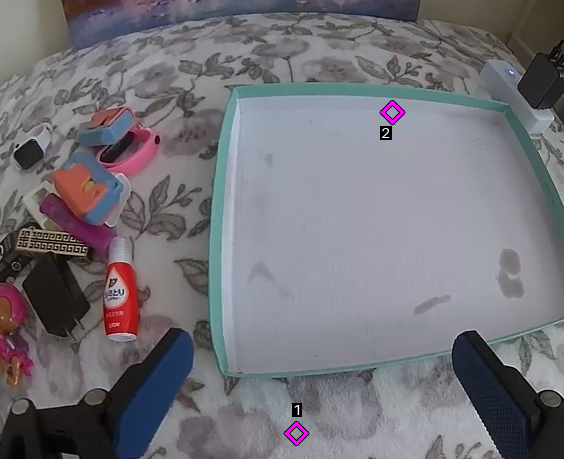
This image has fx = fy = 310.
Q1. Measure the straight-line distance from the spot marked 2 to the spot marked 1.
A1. About 0.289 m, straight-line.

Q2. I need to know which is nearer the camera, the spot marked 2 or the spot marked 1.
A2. The spot marked 1, it seems.

